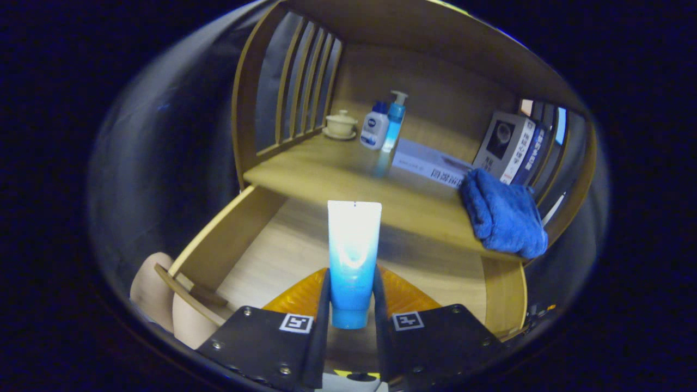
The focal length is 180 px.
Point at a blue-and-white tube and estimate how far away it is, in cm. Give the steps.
Location: (353, 256)
Opposite edges: (329, 264), (375, 266)
Size in pixels = sqrt((375 - 329)^2 + (266 - 264)^2) = 46 px
Real size ≈ 3.3 cm
Depth = focal length * real size / size in pixels = 180 * 3.3 / 46 = 12.9 cm
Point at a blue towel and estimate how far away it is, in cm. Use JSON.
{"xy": [503, 215], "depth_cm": 18.3}
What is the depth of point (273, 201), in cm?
30.8
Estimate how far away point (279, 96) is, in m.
0.226
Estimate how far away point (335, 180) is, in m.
0.270
